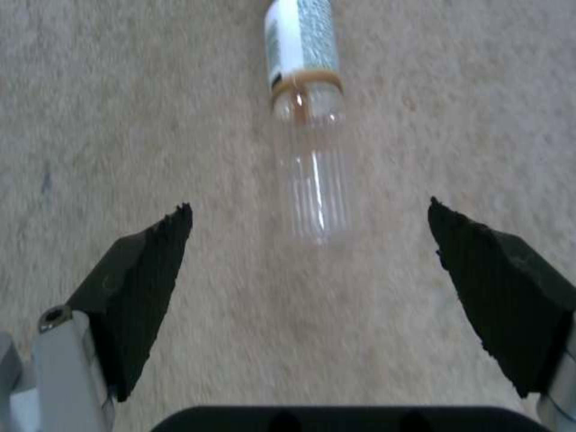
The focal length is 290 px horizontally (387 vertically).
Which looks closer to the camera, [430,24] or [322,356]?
[322,356]

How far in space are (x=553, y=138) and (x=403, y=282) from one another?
0.578 feet

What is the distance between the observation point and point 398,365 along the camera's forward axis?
21.0cm

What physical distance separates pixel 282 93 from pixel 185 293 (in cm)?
12.1

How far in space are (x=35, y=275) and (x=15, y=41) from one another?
126 millimetres

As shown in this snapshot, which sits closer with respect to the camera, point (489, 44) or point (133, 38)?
point (133, 38)

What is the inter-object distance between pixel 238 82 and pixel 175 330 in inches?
5.62

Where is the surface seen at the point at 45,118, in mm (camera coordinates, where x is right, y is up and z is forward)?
(-170, 51, 202)

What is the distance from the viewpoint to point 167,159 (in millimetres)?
209

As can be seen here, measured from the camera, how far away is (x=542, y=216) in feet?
0.804

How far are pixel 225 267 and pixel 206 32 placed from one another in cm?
13.8

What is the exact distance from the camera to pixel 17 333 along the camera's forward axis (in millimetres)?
182

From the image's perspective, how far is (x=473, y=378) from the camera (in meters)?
0.217

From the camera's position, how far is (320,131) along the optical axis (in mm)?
227

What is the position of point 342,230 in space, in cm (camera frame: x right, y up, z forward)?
(4.0, -0.8, 21.9)

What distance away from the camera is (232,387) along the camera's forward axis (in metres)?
0.194

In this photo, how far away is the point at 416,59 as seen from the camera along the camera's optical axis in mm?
249

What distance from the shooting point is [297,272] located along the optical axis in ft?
0.690

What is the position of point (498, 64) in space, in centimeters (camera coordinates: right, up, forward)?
(18.7, 10.1, 26.0)

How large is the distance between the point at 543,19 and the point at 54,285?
0.435 meters
